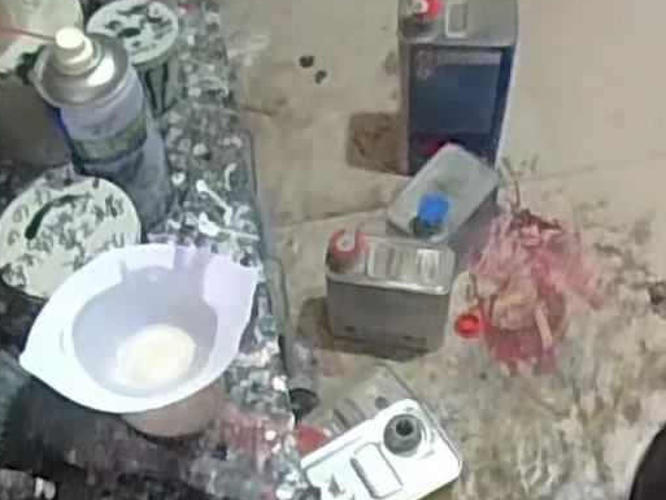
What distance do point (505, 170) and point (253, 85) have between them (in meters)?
0.43

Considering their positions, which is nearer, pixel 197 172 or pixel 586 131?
pixel 197 172

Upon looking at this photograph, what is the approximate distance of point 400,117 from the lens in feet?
5.12

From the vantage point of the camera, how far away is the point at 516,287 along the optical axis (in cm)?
140.3

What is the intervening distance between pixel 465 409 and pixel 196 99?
714mm

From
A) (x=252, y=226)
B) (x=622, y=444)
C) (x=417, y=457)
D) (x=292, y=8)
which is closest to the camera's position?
(x=252, y=226)

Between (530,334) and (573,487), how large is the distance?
8.79 inches

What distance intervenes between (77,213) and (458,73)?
767mm

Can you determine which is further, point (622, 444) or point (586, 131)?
point (586, 131)

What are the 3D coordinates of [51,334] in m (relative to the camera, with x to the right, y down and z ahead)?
(-0.164, 0.049, 0.557)

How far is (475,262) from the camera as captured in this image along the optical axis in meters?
1.42

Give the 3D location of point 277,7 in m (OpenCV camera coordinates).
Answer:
(-0.095, -0.413, 1.647)

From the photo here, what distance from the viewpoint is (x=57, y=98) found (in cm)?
59.5

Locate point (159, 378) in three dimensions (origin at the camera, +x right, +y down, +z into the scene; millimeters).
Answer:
(-109, 81, 600)

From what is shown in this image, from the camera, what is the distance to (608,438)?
129.9 cm

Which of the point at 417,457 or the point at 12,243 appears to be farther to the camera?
the point at 417,457

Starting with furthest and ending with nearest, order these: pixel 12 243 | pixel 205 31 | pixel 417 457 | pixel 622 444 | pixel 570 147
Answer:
pixel 570 147, pixel 622 444, pixel 417 457, pixel 205 31, pixel 12 243

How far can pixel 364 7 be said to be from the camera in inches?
63.69

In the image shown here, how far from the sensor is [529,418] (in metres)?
1.32

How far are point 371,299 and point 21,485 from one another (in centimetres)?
81.4

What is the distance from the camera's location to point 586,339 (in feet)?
4.50

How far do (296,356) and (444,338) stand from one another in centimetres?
21.9

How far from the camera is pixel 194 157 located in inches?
29.54
